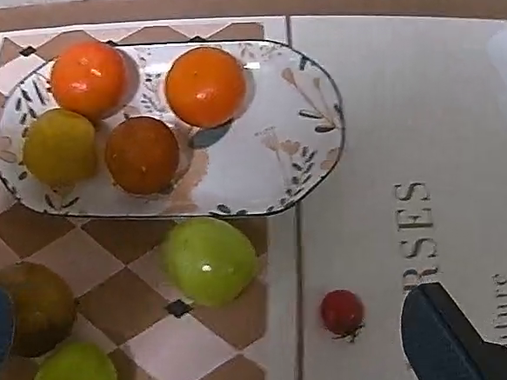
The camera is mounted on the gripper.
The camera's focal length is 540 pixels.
Poking the big green fruit at 211,260 so it drifts toward the brown fruit at 40,308: right or left side, as the camera sees it?
Right

In standard pixel coordinates, does the brown fruit at 40,308 have a smaller x-coordinate than the darker orange at 142,153?
Yes

If the yellow fruit at 59,147 stays put and the darker orange at 142,153 is nudged so they touch, which way is the darker orange at 142,153 nudged, right or left, as the camera sees it?
Left

If the left and right halves of the photo were swapped, would the yellow fruit at 59,147 end up in the right half?
Yes

